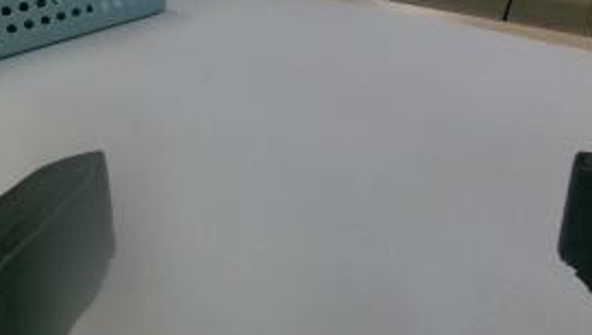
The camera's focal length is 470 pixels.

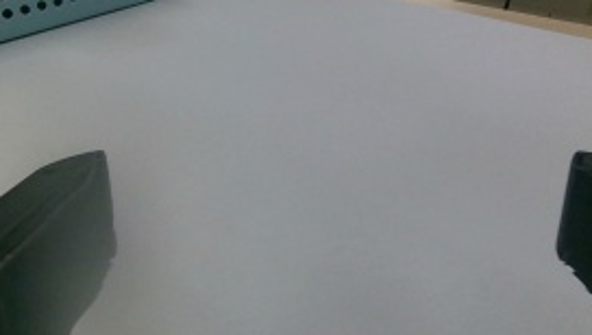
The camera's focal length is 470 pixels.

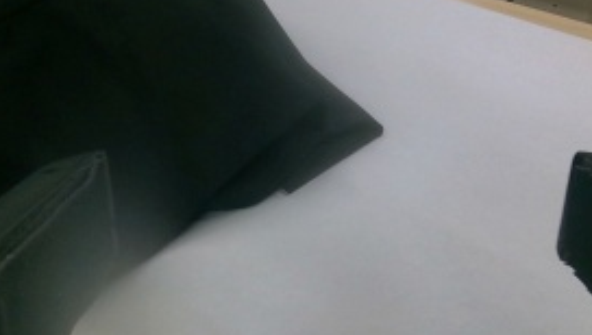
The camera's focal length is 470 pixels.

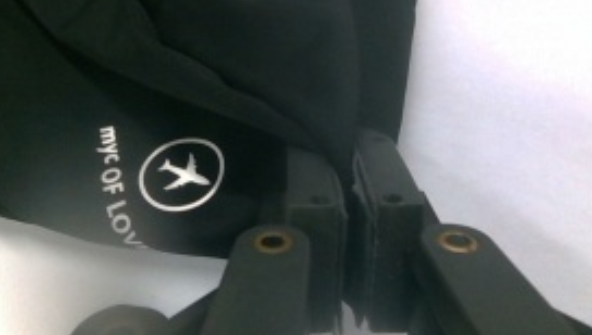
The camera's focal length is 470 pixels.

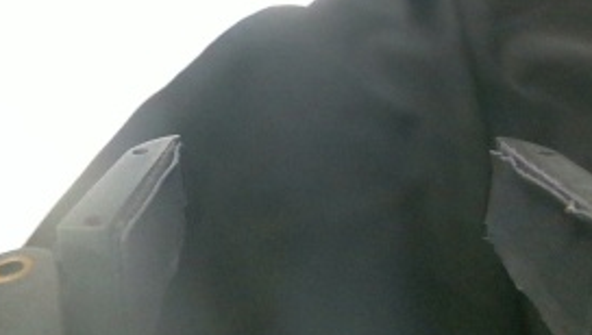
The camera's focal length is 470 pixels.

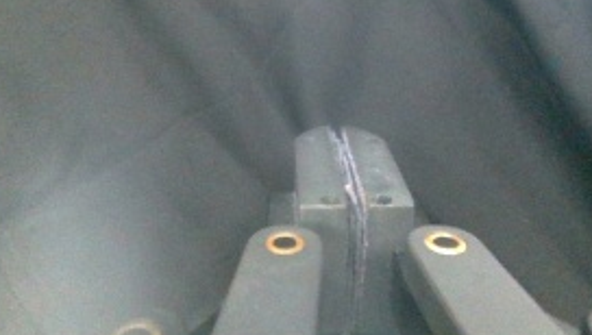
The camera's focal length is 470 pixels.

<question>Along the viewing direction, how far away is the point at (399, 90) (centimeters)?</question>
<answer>14.5</answer>
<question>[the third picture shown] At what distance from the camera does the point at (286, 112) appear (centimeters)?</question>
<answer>21.9</answer>
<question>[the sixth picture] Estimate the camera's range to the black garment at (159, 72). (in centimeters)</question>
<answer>14.9</answer>
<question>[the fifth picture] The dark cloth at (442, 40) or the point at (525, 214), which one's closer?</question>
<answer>point at (525, 214)</answer>
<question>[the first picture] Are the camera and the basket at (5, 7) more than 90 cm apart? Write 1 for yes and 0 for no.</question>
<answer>0</answer>
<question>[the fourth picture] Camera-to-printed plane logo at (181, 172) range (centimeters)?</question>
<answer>10.3</answer>
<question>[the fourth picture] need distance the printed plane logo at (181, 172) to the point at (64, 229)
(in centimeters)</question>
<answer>3.0</answer>
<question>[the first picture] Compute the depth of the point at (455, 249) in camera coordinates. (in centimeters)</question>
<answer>20.8</answer>
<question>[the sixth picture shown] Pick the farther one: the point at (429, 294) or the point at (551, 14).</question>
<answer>point at (551, 14)</answer>
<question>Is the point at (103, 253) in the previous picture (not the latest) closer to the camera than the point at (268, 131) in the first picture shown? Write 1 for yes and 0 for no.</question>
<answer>1</answer>
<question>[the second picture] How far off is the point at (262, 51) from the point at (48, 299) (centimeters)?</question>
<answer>32.9</answer>
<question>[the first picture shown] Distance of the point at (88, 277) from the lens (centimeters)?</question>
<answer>8.1</answer>
